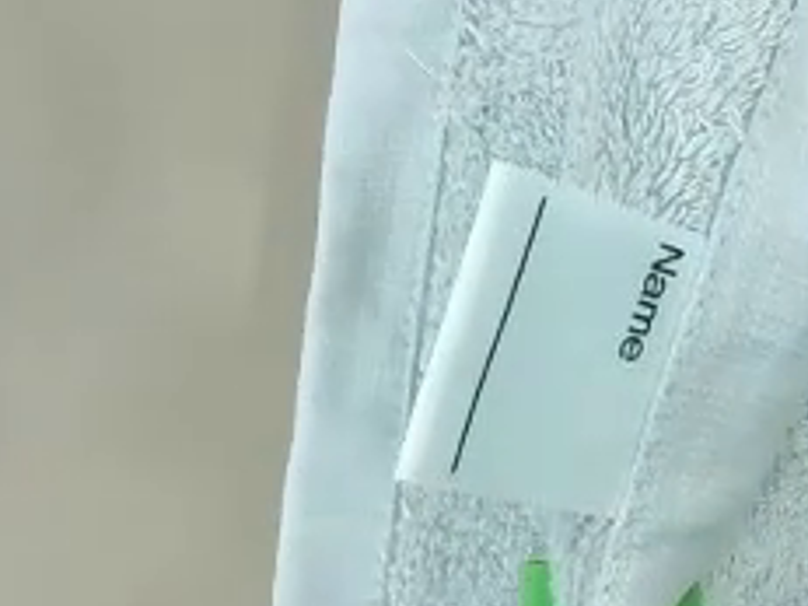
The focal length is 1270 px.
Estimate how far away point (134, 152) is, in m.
0.213
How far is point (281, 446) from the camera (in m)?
0.223
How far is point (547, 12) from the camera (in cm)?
17.7
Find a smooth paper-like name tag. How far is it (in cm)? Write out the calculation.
Pixel: (568, 299)
Edges: (503, 498), (602, 199)
Span in the image = √((602 − 503)² + (498 − 199)²) = 315 px
Actual span ≈ 3.5 cm
Distance from the camera = focal length × actual span ÷ span in the image = 1270 × 3.5 ÷ 315 = 14.1 cm
